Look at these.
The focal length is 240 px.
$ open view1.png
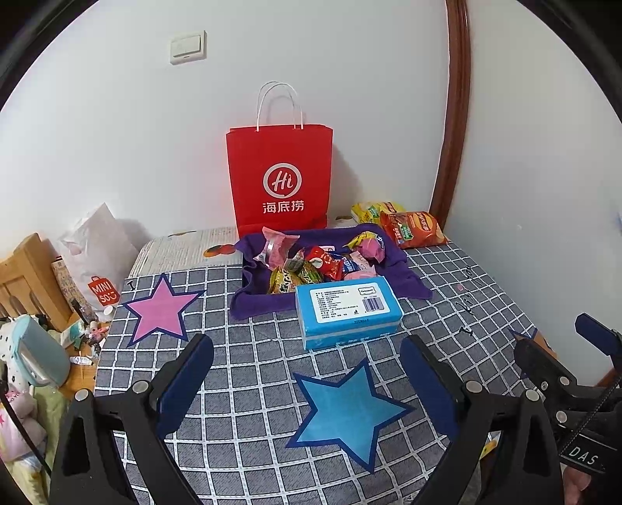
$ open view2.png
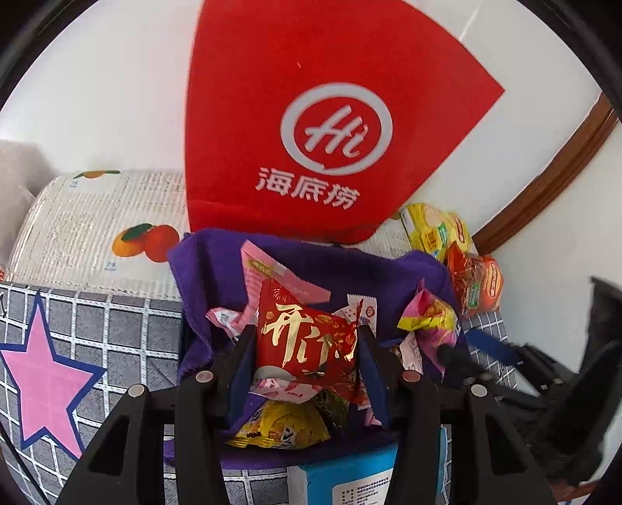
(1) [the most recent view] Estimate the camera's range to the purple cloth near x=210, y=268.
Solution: Looks like 21.3 centimetres.
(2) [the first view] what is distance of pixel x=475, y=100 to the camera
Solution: Approximately 47.2 centimetres.
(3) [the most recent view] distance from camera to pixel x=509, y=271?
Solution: About 48.3 centimetres from the camera.
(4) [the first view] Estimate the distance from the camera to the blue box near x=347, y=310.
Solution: The camera is 34.5 centimetres from the blue box near x=347, y=310.
